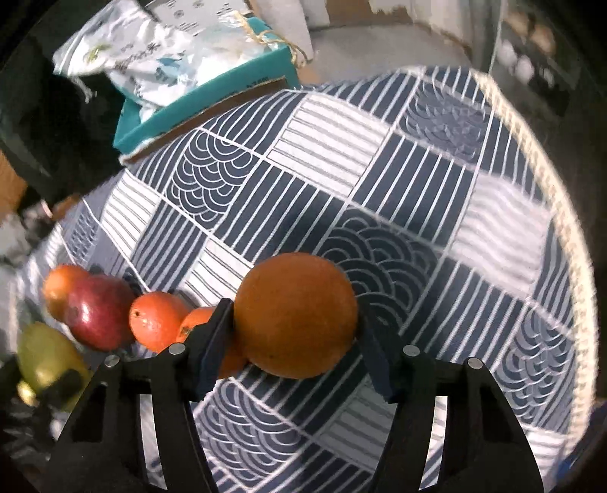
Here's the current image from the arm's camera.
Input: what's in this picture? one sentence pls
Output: A black gripper holds a round orange fruit over a navy and white patterned tablecloth, with more fruit to the left and a teal bin of plastic packaging behind.
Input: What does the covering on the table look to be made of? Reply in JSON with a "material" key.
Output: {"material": "fabric"}
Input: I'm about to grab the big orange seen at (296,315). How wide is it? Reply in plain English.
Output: Probably around 5.6 cm.
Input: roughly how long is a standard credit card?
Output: A standard credit card is about 8.6 cm long.
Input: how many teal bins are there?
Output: just one
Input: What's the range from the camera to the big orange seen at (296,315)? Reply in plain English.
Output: It's about 8.8 cm away.
